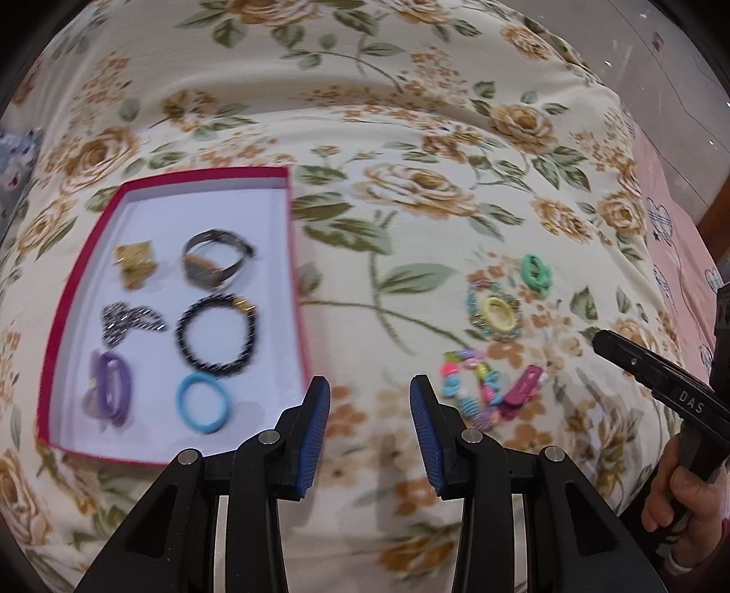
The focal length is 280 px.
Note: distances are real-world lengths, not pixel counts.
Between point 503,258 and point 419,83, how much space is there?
0.392 meters

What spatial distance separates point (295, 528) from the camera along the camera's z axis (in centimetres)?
12.3

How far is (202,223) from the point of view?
0.768 feet

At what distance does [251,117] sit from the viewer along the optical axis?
1.168 ft

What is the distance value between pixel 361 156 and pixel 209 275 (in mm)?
262

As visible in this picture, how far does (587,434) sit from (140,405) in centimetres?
35.0

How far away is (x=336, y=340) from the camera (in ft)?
0.660

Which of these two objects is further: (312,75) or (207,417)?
(312,75)

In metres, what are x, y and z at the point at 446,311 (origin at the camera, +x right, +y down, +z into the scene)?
(0.065, -0.001, 0.233)

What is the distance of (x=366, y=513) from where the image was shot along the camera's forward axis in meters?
0.135

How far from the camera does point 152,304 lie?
17.8 centimetres

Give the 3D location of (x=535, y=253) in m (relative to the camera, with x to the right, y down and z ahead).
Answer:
(0.208, -0.074, 0.304)

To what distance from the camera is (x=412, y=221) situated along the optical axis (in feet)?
0.946

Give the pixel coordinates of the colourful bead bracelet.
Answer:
[470, 388]

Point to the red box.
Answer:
(292, 237)

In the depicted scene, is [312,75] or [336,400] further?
[312,75]

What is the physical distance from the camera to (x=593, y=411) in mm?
188

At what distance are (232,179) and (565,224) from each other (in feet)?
1.638
